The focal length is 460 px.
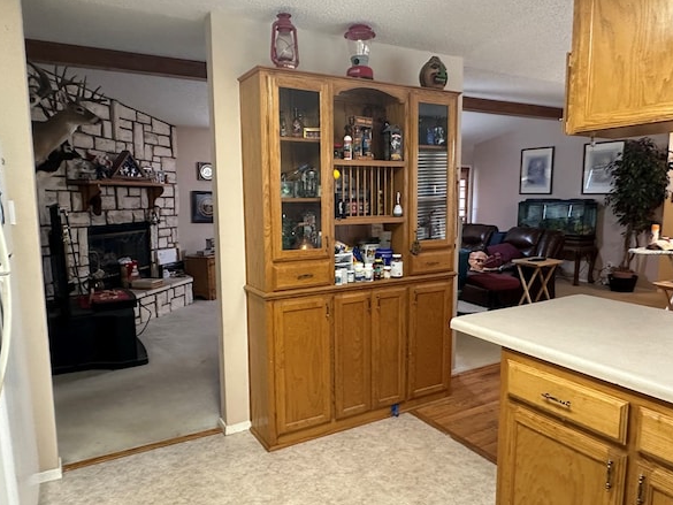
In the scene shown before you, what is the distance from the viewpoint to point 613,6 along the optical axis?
1643mm

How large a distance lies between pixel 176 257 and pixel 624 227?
22.1 ft

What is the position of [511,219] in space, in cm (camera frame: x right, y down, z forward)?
(338, -64, 894)

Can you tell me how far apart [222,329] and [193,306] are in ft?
11.6

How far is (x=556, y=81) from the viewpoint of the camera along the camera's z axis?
4295mm

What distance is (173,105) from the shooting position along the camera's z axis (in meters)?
5.41

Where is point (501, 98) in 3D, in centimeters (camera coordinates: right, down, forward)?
(196, -184, 553)

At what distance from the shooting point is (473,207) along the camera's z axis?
31.8ft

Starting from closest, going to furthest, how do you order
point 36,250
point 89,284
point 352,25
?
point 36,250
point 352,25
point 89,284

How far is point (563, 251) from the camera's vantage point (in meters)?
7.32

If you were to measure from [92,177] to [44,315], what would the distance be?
9.97 feet

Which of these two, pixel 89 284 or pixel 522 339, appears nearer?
pixel 522 339

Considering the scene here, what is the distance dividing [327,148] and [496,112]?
379 centimetres

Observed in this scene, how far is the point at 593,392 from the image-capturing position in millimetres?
1406

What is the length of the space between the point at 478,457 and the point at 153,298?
4.19m

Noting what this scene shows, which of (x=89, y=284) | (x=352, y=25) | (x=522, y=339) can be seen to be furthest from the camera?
(x=89, y=284)

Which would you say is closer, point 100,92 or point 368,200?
point 368,200

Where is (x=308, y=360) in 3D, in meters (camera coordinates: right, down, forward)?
(-0.16, 0.63, 2.69)

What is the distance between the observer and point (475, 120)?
789 centimetres

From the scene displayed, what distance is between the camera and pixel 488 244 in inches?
311

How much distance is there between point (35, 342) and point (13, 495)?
1.01 meters

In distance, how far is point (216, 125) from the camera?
8.67 ft
